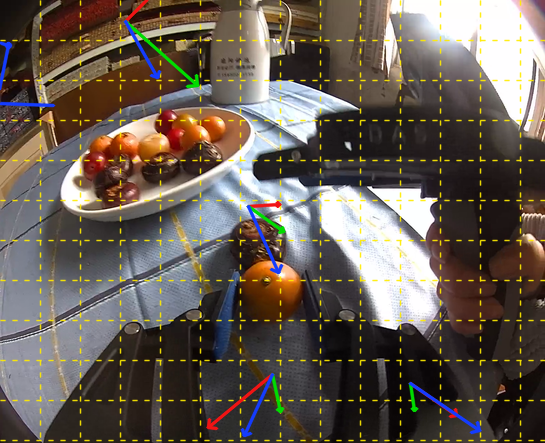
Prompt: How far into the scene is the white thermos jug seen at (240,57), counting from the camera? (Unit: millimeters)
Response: About 331 mm.

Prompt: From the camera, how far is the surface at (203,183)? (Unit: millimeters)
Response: About 166 mm.

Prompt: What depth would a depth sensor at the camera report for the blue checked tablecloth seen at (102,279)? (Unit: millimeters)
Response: About 131 mm.

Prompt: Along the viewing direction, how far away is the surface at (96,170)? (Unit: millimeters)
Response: About 184 mm.

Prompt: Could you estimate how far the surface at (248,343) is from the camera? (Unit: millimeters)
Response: About 113 mm.

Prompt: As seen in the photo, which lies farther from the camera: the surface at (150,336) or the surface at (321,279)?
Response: The surface at (321,279).

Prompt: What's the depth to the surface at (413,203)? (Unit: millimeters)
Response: About 210 mm.

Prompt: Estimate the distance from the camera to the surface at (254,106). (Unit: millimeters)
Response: About 409 mm.

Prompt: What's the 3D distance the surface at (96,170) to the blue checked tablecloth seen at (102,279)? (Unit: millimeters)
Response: About 142 mm.

